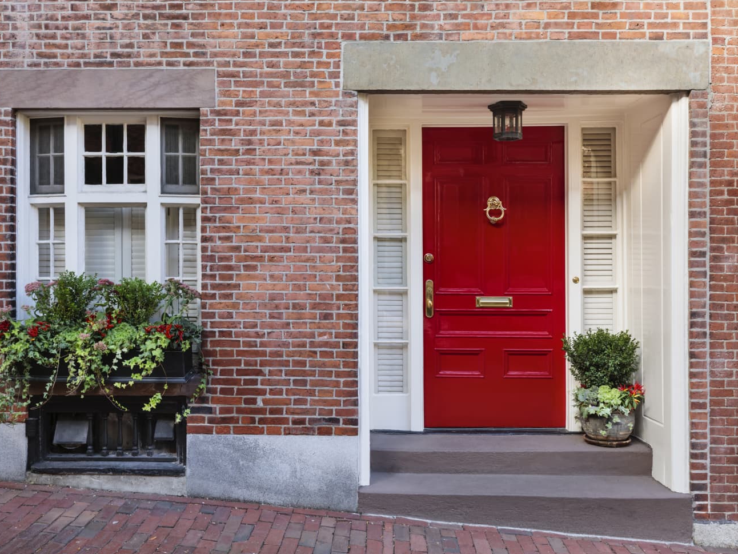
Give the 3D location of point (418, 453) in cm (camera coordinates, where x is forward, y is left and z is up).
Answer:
(465, -38, -135)

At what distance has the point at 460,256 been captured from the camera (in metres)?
5.20

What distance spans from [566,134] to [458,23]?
145 cm

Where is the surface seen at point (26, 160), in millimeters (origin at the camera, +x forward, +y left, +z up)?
(4593, 2600, 880)

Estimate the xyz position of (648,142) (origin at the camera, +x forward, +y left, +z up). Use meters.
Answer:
(4.68, -2.15, 1.04)

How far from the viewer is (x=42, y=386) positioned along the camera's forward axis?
4331 millimetres

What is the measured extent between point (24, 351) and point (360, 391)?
92.1 inches

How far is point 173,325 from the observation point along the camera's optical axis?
13.9ft

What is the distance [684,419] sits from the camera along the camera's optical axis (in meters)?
4.31

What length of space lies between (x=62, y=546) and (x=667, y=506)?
401 cm

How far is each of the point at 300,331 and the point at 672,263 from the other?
8.91 ft

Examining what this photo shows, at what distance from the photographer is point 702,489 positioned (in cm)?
430

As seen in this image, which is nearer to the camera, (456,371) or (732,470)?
(732,470)

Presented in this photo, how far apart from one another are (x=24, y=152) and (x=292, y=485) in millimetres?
3197

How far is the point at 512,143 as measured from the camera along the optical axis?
520cm

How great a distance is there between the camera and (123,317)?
14.1 feet

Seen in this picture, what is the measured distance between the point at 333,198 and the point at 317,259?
45cm

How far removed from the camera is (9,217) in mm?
4472

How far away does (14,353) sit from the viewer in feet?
13.6

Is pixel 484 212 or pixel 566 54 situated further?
pixel 484 212

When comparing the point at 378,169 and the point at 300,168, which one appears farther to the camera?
the point at 378,169
